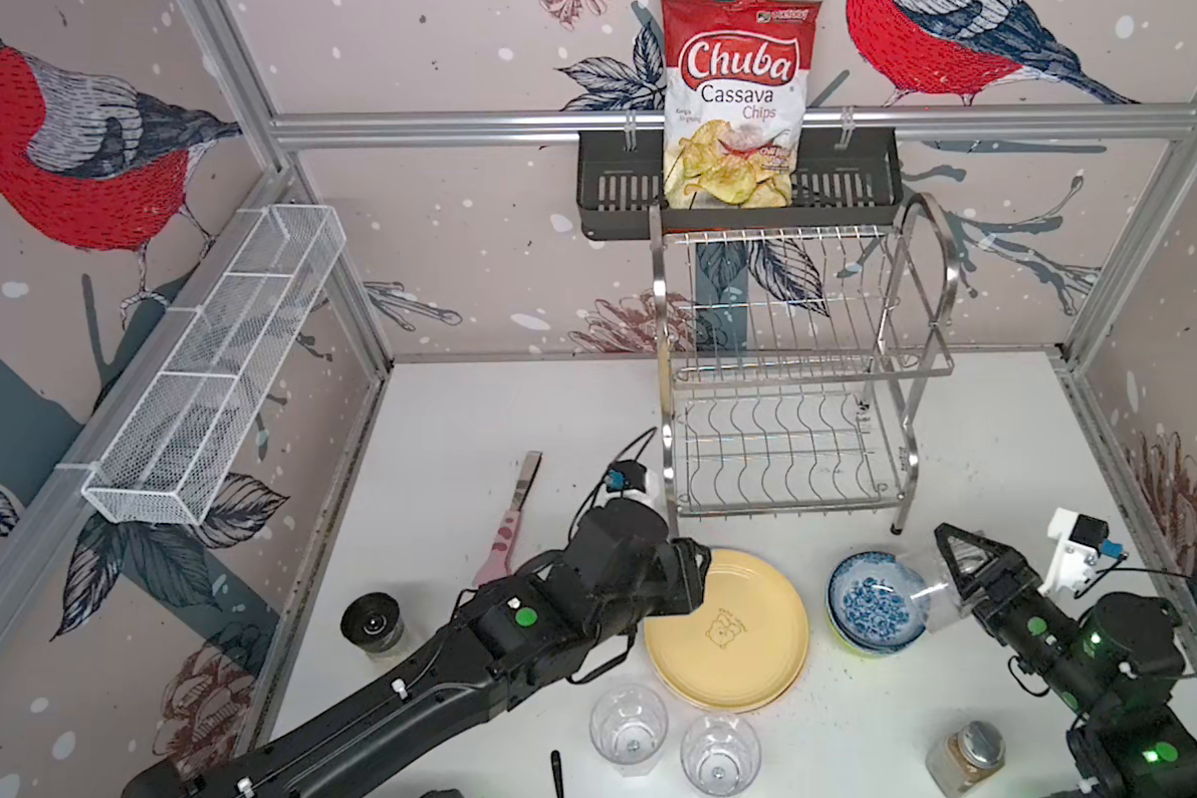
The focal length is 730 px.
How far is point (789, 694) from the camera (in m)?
0.861
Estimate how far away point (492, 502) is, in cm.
105.3
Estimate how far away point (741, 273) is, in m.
1.165
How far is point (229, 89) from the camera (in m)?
0.886
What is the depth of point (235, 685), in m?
0.891
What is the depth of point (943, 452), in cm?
109.4
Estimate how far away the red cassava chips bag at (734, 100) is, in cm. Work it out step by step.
Endpoints: (664, 100), (803, 100)
True size ≈ 16.6 cm
Size in the image = 803 − 664 = 139 px
Distance = focal length × true size / size in the image = 730 × 16.6 / 139 = 87.2 cm
